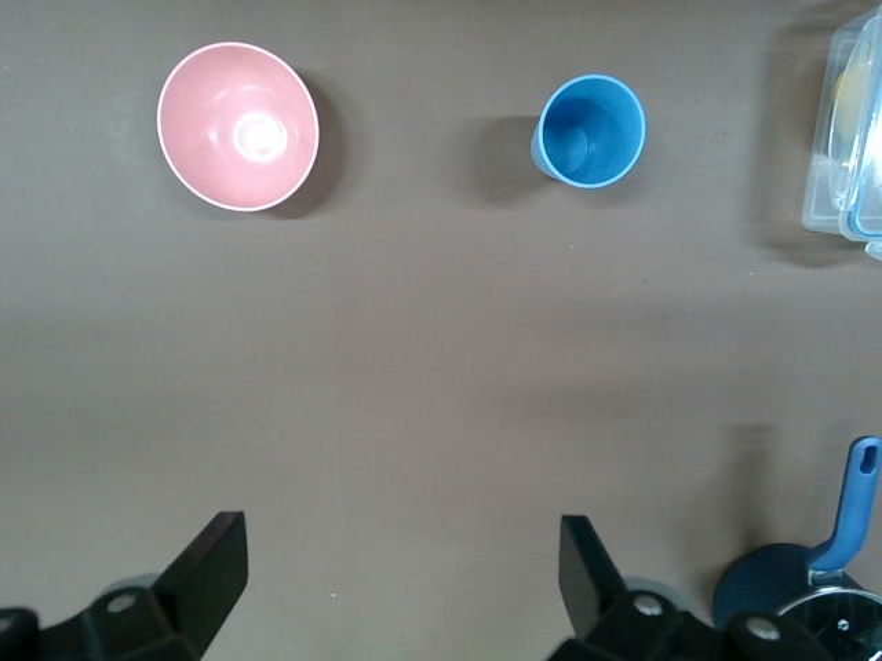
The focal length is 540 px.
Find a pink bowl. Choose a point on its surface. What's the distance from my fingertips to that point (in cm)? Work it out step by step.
Where the fingertips would meet: at (409, 526), depth ≈ 16.4 cm
Pink bowl: at (237, 117), depth ≈ 48.3 cm
Forward = object depth - fingertip depth = 48.3 - 16.4 = 31.9 cm
Right of the fingertips ≈ -17.8 cm
Down from the fingertips ≈ -25.6 cm
Total distance = √(forward² + right² + down²) = √(31.9² + (-17.8)² + (-25.6)²) = 44.6 cm
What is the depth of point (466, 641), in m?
0.64
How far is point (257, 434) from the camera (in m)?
0.56
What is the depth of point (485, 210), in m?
0.52
